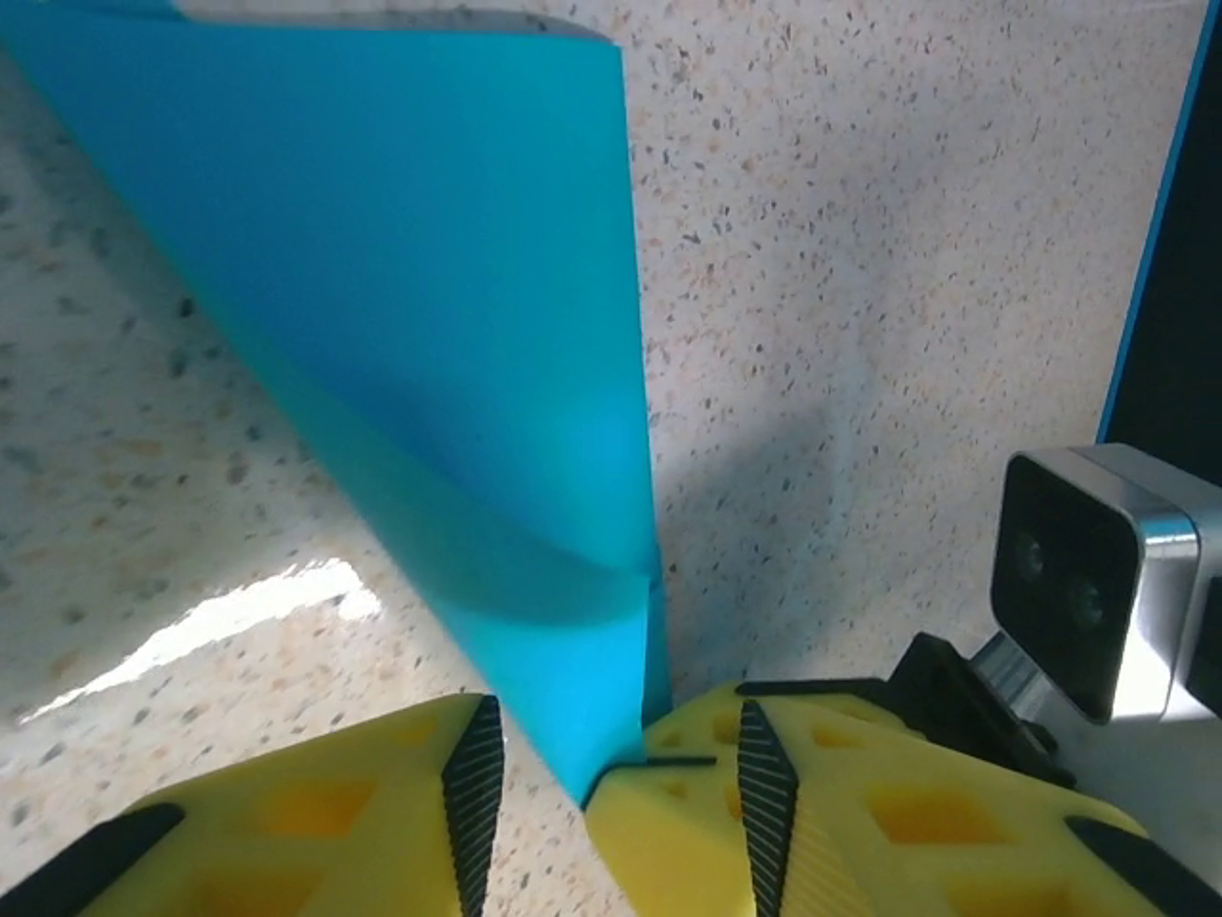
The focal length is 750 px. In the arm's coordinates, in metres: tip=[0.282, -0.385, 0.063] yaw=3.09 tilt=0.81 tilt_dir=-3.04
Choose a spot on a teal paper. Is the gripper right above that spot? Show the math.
Teal paper: pixel (392, 209)
Where the gripper would land: (407, 584)
Gap right in the picture ≈ 0.004 m
Gap up in the picture ≈ 0.060 m
Picture right, in the arm's axes = (cos(yaw), sin(yaw)) = (cos(3.09), sin(3.09)) = (-0.999, 0.052)
Picture up, in the arm's axes = (-sin(yaw), cos(yaw)) = (-0.052, -0.999)
Move = gap right * picture right + gap up * picture up = 0.004 * (-0.999, 0.052) + 0.060 * (-0.052, -0.999) = (-0.007, -0.060) m
Target = tip + move = (0.282, -0.385) + (-0.007, -0.060) = (0.275, -0.445) m
Length of the move = sqrt((-0.007)^2 + (-0.060)^2) = 0.060 m
Lined up (within 0.02 m)? 0.060 >= 0.02, so no
